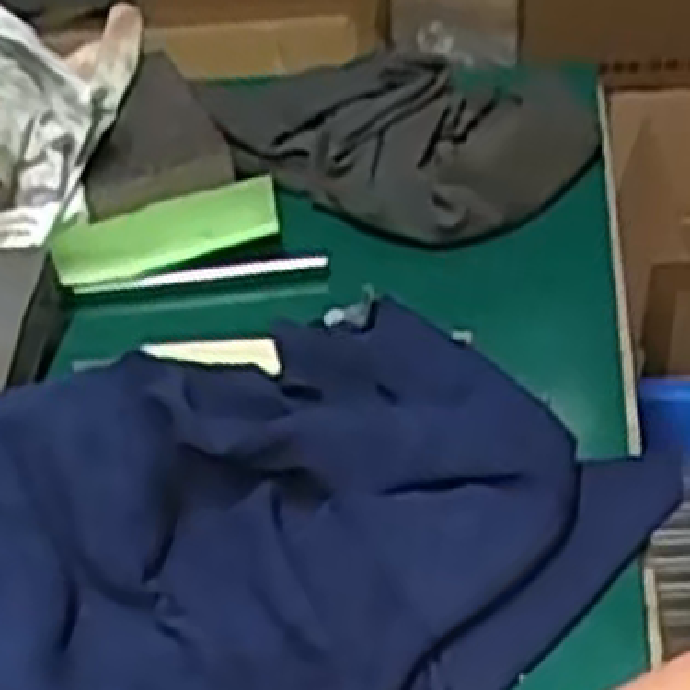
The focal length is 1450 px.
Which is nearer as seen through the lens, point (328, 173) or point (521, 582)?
point (521, 582)

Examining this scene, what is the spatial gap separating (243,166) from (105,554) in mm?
237

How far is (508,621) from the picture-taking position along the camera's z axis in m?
0.433

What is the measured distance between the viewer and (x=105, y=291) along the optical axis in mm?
588

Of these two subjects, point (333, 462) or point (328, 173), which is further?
point (328, 173)

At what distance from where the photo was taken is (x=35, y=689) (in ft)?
1.325

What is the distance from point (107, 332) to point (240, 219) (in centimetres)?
7.2

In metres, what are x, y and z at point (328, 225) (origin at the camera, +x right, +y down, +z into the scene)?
(-0.007, -0.050, 0.619)

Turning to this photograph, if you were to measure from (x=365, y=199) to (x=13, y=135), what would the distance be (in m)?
0.145

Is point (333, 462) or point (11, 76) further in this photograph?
point (11, 76)

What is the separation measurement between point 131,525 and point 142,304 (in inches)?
6.27

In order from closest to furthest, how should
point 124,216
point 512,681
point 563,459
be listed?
point 512,681 < point 563,459 < point 124,216

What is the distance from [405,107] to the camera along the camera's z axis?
24.88 inches

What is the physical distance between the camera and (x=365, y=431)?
1.534 ft

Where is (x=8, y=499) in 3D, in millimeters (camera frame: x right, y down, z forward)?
(-107, 49, 455)

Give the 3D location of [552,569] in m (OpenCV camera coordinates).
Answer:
(0.064, 0.069, 0.447)

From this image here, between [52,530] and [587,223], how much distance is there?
26.0 centimetres

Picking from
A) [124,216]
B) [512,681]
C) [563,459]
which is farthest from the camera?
[124,216]

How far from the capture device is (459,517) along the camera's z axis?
44.9 centimetres

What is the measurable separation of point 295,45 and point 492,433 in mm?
676

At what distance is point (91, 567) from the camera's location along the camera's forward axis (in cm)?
44.6

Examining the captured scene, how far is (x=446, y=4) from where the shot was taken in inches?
93.71

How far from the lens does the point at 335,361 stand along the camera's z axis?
54.4cm
